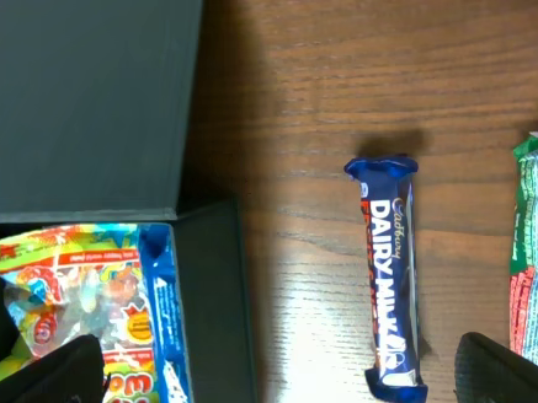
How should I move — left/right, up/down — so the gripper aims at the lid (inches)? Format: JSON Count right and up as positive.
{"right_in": -4.9, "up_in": 0.9}

